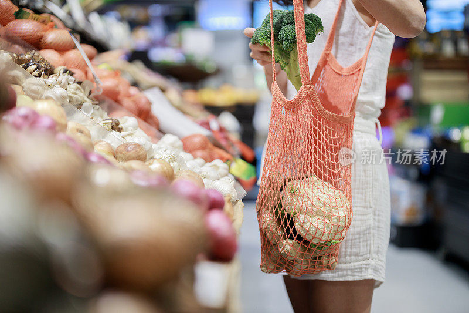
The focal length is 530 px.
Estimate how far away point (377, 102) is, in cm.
130.0
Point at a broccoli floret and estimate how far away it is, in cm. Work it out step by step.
Pixel: (287, 40)
Edges: (285, 10), (296, 90)
Size in the image = sqrt((296 - 285)^2 + (90 - 10)^2) = 81 px
Physical size: about 18.5 cm
Depth = focal length * physical size / size in the image = 530 * 18.5 / 81 = 121.0 cm
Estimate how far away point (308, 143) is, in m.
1.133
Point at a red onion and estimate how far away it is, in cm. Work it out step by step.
Pixel: (221, 235)
Edges: (214, 209), (227, 261)
Size in the image = sqrt((227 - 214)^2 + (261 - 209)^2) = 54 px
Physical size: about 7.7 cm
Depth = focal length * physical size / size in the image = 530 * 7.7 / 54 = 75.6 cm
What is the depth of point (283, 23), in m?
1.205
